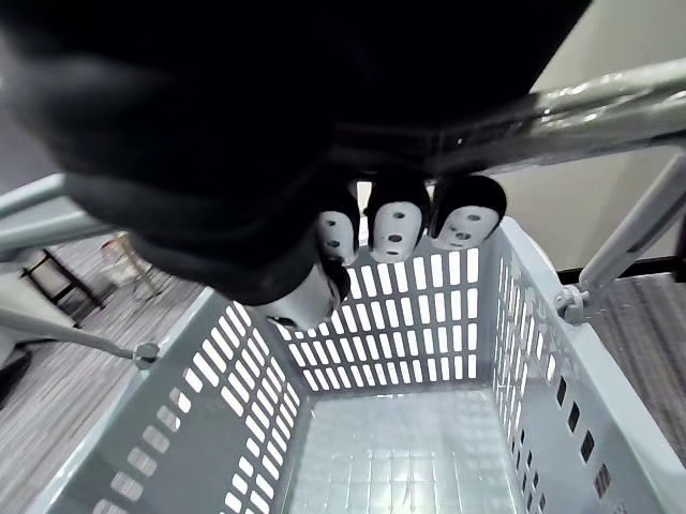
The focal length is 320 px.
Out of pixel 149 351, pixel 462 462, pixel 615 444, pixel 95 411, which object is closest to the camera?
pixel 615 444

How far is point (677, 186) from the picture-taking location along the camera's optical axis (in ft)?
0.258

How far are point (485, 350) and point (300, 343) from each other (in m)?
0.188

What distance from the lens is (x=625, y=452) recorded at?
3.62 inches

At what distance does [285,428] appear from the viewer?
335 mm

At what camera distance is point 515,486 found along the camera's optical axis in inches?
10.56

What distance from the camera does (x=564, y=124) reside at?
6.3cm

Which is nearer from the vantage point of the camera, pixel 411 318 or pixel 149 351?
pixel 149 351

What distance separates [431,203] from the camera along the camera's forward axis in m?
0.084

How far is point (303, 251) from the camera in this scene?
0.075 meters

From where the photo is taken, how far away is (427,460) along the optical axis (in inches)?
12.09

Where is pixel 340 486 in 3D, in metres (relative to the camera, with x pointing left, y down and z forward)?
(-0.006, 0.212, 0.315)

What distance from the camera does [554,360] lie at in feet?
0.499

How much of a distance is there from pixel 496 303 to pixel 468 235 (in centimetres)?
19.3

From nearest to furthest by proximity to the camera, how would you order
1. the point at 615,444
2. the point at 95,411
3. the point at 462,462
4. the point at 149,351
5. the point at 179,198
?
1. the point at 179,198
2. the point at 615,444
3. the point at 149,351
4. the point at 462,462
5. the point at 95,411

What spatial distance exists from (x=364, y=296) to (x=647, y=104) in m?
0.265

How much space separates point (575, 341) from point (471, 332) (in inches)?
7.32

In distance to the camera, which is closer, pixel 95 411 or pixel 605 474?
pixel 605 474

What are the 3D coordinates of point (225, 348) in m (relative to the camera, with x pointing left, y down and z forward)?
(0.090, 0.066, 0.269)

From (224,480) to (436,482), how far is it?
7.30 inches

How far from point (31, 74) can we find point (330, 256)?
7.1cm

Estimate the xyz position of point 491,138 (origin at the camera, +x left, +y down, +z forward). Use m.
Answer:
(-0.031, -0.026, 0.064)

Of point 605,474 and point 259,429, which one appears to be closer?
point 605,474
